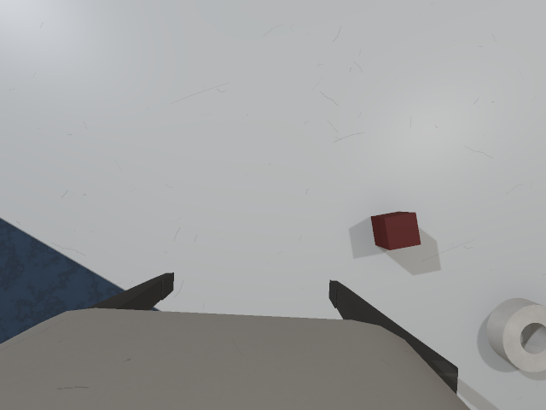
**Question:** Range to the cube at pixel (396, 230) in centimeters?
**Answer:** About 24.8 centimeters from the camera.

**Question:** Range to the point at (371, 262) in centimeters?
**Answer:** About 27.8 centimeters from the camera.

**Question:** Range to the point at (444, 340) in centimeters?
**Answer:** About 28.3 centimeters from the camera.

